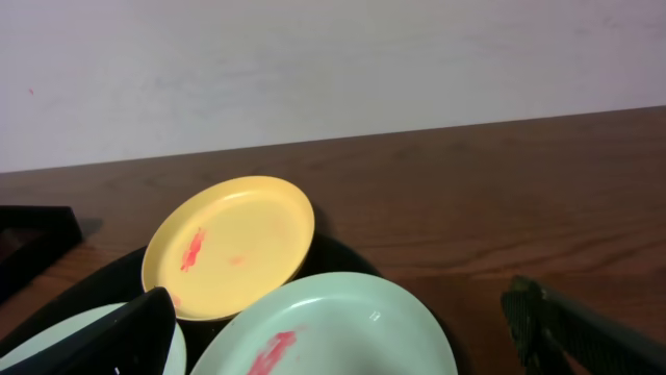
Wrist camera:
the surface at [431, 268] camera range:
31.7 centimetres
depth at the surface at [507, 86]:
53.1 centimetres
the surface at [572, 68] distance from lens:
50.4 centimetres
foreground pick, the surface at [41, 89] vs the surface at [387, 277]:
the surface at [387, 277]
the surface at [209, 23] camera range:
54.0 centimetres
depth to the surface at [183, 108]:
62.6 centimetres
